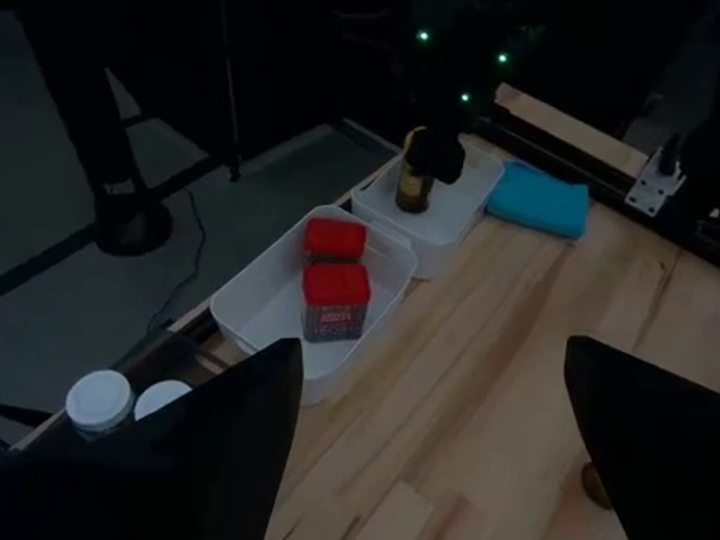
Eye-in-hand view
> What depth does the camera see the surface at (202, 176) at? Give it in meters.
~1.885 meters
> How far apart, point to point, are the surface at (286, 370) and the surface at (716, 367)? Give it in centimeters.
~68.8 centimeters
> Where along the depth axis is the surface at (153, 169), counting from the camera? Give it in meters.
~1.873 meters
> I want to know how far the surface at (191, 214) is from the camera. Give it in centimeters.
~175.2 centimeters
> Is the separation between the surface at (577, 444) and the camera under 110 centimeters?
Yes
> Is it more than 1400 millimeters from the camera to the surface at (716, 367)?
No
